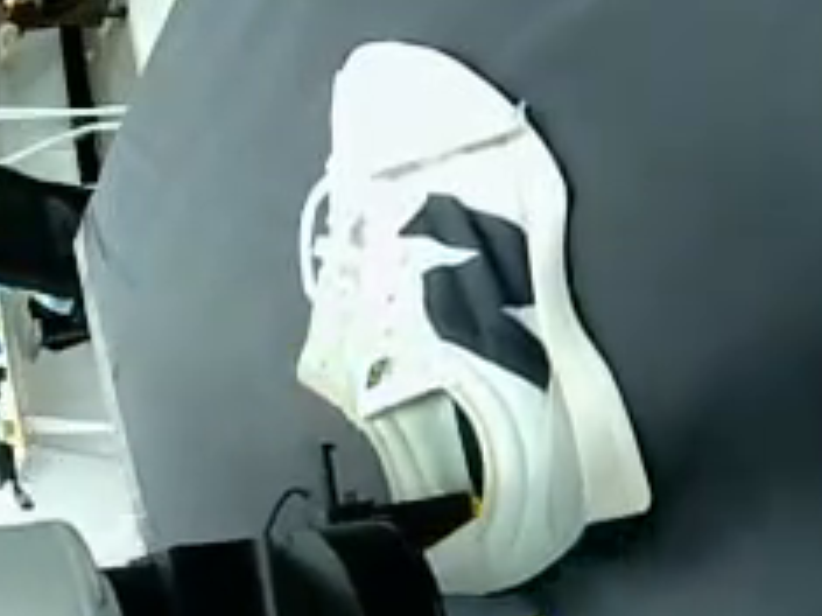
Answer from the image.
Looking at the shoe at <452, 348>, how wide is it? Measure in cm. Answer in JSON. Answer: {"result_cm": 12.7}
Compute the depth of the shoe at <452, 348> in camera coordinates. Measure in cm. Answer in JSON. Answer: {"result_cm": 30.5}
